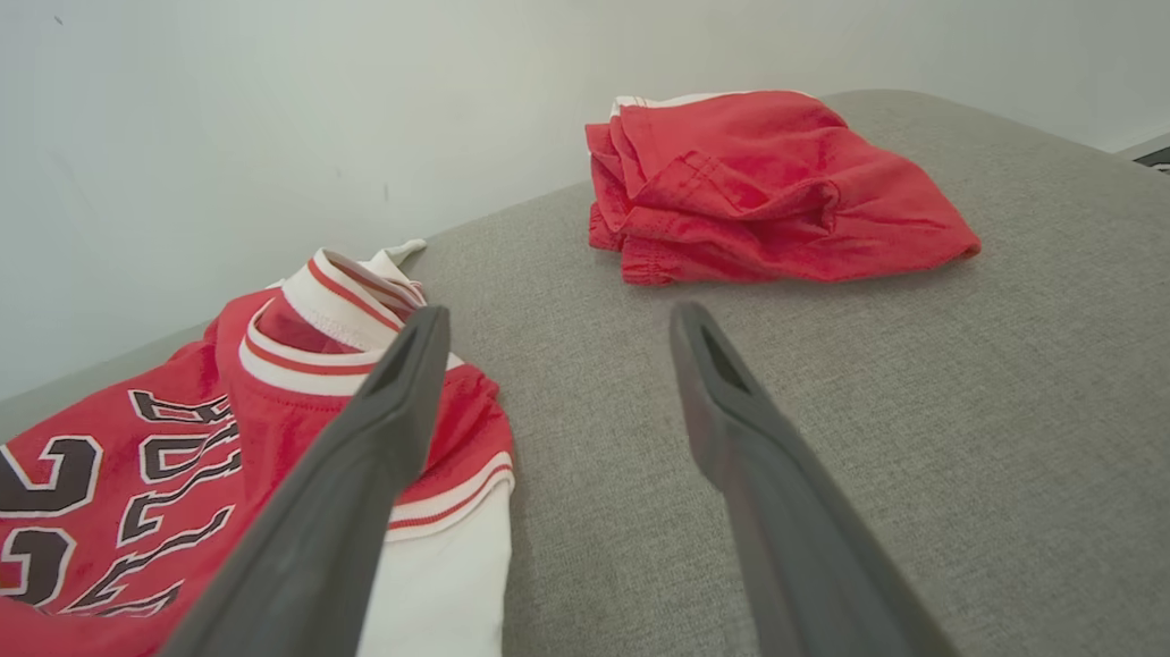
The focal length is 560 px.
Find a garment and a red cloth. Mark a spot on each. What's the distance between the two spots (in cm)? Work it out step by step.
Garment: at (87, 522), depth ≈ 22.4 cm
Red cloth: at (748, 193), depth ≈ 23.1 cm
Offset in the image plane ≈ 31.0 cm
Depth offset = 23.1 − 22.4 = 0.7 cm
Total distance = √(offset in the image plane² + depth offset²) = √(31.0² + 0.7²) = 31.0 cm
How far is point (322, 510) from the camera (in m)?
0.065
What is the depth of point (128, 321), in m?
0.560
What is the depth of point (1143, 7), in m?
0.568
